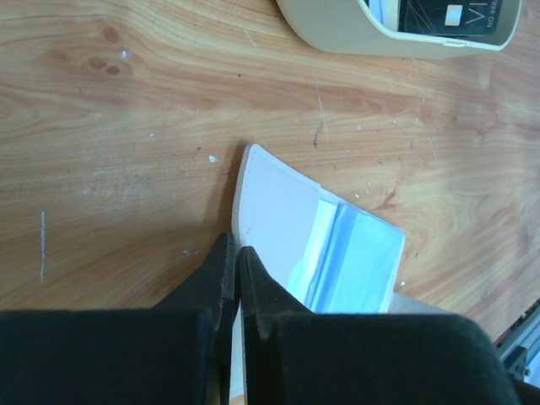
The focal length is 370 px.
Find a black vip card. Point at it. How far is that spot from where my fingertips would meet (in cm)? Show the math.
Where the fingertips would meet: pixel (241, 251), depth ≈ 14.9 cm
Black vip card: pixel (448, 21), depth ≈ 20.9 cm
Forward = object depth - fingertip depth = 20.9 - 14.9 = 6.0 cm
Right of the fingertips ≈ 12.0 cm
Down from the fingertips ≈ -12.6 cm
Total distance = √(forward² + right² + down²) = √(6.0² + 12.0² + (-12.6)²) = 18.4 cm
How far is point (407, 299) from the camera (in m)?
0.28
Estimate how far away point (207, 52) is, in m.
0.14
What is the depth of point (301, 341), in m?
0.03
